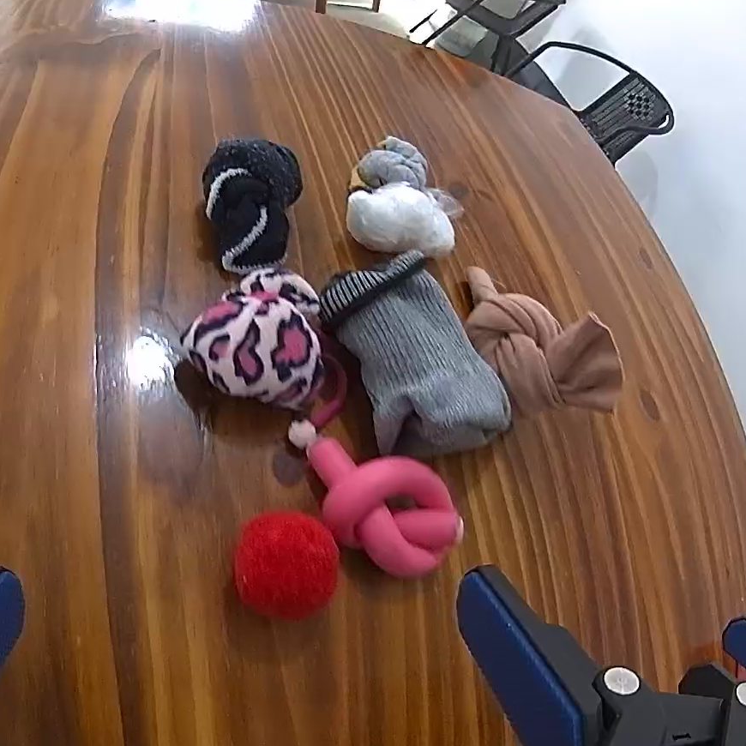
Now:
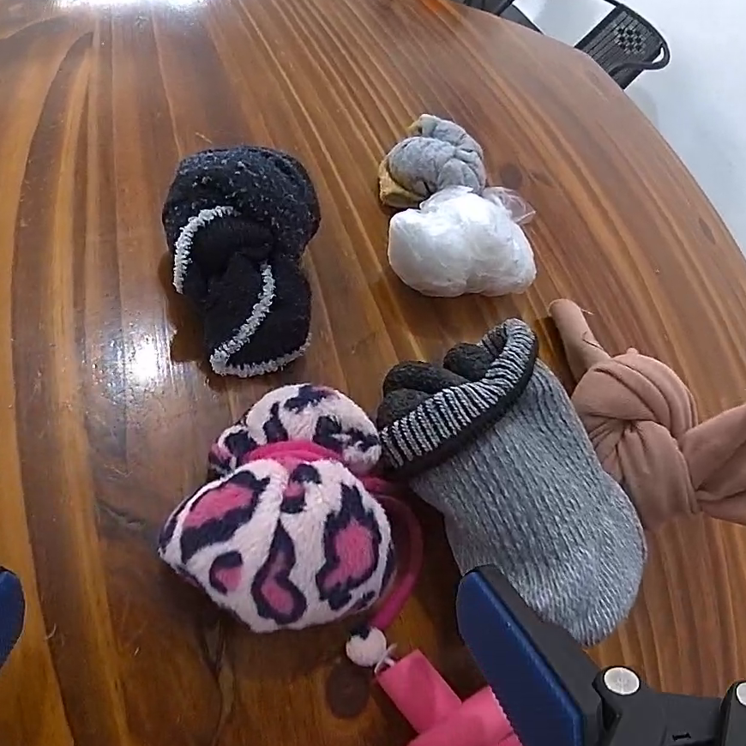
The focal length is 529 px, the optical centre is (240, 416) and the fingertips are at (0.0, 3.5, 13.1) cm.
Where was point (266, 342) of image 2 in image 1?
[258, 253]
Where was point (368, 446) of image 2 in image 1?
[311, 304]
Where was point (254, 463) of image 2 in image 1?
[242, 297]
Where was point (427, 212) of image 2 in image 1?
[374, 194]
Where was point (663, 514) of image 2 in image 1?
[533, 401]
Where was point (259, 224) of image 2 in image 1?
[262, 181]
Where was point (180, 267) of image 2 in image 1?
[211, 199]
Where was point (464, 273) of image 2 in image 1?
[395, 234]
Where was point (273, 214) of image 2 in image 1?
[271, 177]
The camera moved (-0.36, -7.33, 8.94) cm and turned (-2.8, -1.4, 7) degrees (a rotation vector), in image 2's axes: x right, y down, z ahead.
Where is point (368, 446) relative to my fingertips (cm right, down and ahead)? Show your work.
Match in image 1: (311, 304)
Lens distortion: small
Without the rotation = (311, 304) rotated by (2.8, 1.4, -7) degrees = (309, 268)
Disparity in y = 268 - 446 = -178 px
Pixels from centre = 268 - 416 = -148 px
Depth = (focal length * move down - pixels from centre * move ahead) / disparity = (529 * (-7.33) - (-148) * 8.94) / (-178) = (-3877.57 - (-1323.12)) / (-178) = -2554.45 / (-178) = 14.4 cm
Right of the camera = (x - centre x) * depth / focal length = (368 - 240) * 14.4 / 529 = 3.5 cm
Down from the camera = (y - centre y) * depth / focal length = (446 - 416) * 14.4 / 529 = 0.8 cm
Offset = (right, down, depth) - fingertips = (3.5, 0.8, 14.4) - (0.0, 3.5, 13.1) = (3.5, -2.7, 1.3) cm
Between the fingers? no
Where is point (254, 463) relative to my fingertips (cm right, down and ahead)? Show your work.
Match in image 1: (242, 297)
Lens distortion: small
Without the rotation = (242, 297) rotated by (2.8, 1.4, -7) degrees = (239, 269)
Disparity in y = 269 - 463 = -194 px
Pixels from centre = 269 - 416 = -147 px
Depth = (focal length * move down - pixels from centre * move ahead) / disparity = (529 * (-7.33) - (-147) * 8.94) / (-194) = (-3877.57 - (-1314.18)) / (-194) = -2563.39 / (-194) = 13.2 cm
Right of the camera = (x - centre x) * depth / focal length = (254 - 240) * 13.2 / 529 = 0.3 cm
Down from the camera = (y - centre y) * depth / focal length = (463 - 416) * 13.2 / 529 = 1.2 cm
Offset = (right, down, depth) - fingertips = (0.3, 1.2, 13.2) - (0.0, 3.5, 13.1) = (0.3, -2.3, 0.1) cm
Between the fingers? no
